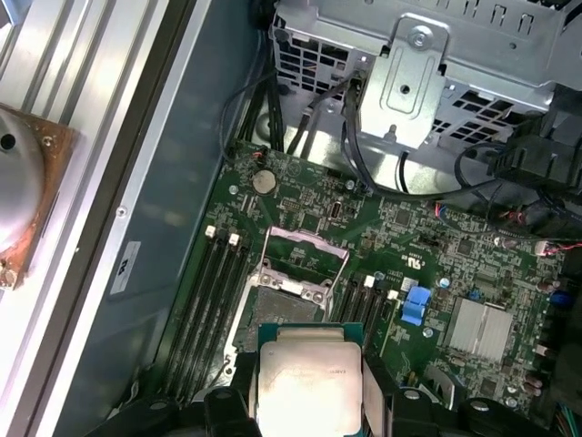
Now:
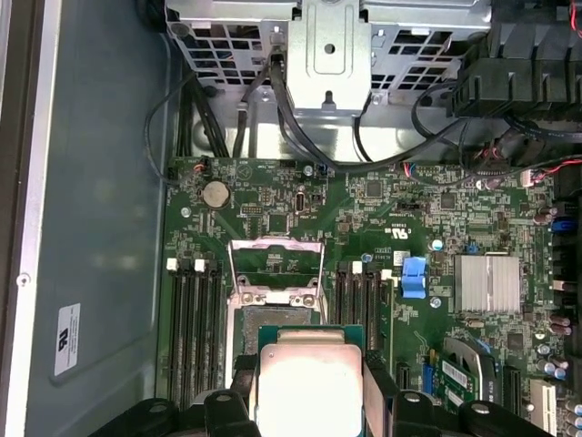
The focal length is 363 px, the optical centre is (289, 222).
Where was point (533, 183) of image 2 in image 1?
[545, 254]
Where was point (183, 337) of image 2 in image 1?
[200, 296]
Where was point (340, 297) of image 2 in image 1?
[346, 303]
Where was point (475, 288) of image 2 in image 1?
[466, 330]
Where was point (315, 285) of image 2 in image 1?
[327, 286]
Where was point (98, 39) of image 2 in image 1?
[218, 30]
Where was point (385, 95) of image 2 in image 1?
[436, 137]
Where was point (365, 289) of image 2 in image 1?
[369, 302]
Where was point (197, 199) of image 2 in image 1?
[246, 181]
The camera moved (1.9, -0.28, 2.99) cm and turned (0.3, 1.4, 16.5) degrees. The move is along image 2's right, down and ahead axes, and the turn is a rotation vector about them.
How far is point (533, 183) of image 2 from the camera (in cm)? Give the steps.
In image 1: (545, 254)
Lens distortion: small
Corrected for the turn = (545, 254) rotated by (-0.3, -1.4, -16.5) degrees = (531, 184)
Shift in x = 531 - 533 = -2 px, too small to triangulate
Depth by eye ≈ 27.7 cm
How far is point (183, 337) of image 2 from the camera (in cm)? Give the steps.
In image 1: (200, 296)
Lens distortion: small
Corrected for the turn = (200, 296) rotated by (-0.3, -1.4, -16.5) degrees = (216, 322)
Shift in x = 216 - 183 = 33 px
Pixels from centre = 216 - 289 = -73 px
Depth = (focal length × move right - pixels from centre × move ahead) / shift = (363 × 1.9 - (-73) × 2.99) / 33 = (689.7 - (-218.27)) / 33 = 907.97 / 33 = 27.5 cm
